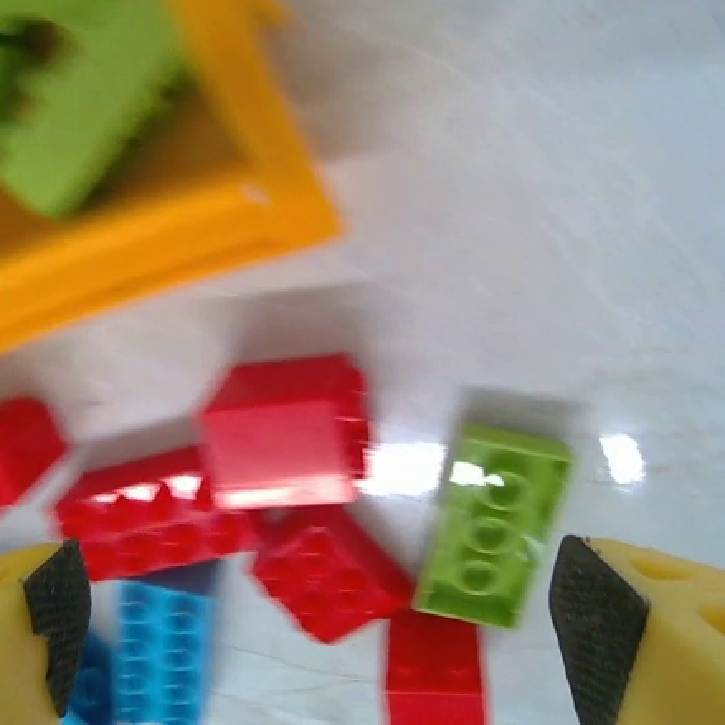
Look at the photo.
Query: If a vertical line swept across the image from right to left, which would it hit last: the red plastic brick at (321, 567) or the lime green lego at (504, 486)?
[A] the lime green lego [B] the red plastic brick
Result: [B] the red plastic brick
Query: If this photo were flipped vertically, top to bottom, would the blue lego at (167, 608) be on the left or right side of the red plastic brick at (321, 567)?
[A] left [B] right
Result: [A] left
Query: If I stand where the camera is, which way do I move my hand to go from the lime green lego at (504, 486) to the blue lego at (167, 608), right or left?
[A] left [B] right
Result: [A] left
